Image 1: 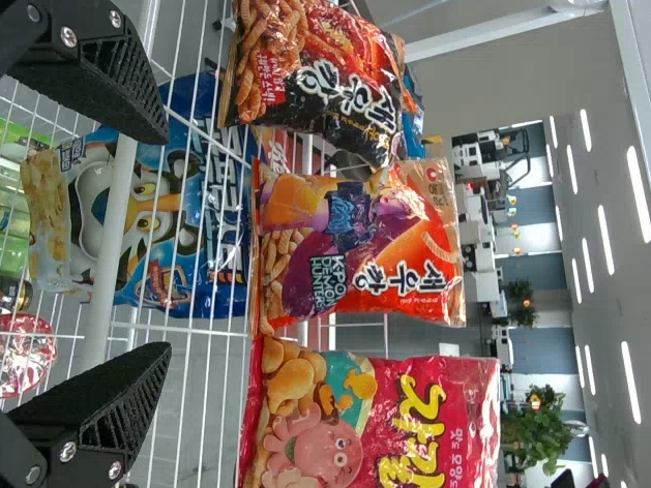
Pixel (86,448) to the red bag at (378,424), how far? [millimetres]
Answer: 270
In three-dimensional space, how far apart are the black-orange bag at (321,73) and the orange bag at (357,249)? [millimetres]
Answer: 173
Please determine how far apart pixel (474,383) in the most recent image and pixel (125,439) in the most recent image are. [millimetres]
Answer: 313
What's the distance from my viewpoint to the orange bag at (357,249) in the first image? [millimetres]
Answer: 354
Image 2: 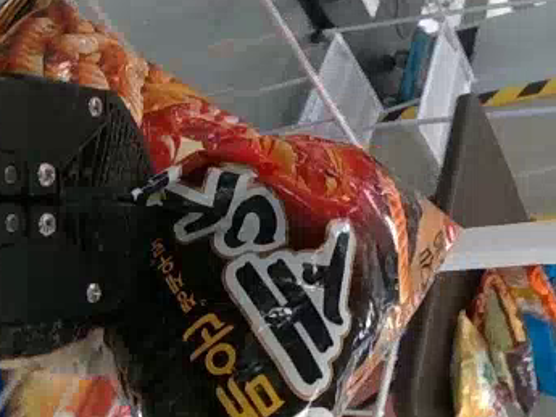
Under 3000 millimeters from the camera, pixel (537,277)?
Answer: yes
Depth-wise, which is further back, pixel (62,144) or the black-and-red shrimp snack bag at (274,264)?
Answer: black-and-red shrimp snack bag at (274,264)
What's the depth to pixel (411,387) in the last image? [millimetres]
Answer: 925
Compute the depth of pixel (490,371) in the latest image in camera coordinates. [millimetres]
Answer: 1023
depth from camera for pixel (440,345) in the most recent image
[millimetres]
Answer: 995
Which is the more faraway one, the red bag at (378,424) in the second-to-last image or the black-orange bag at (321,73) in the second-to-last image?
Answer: black-orange bag
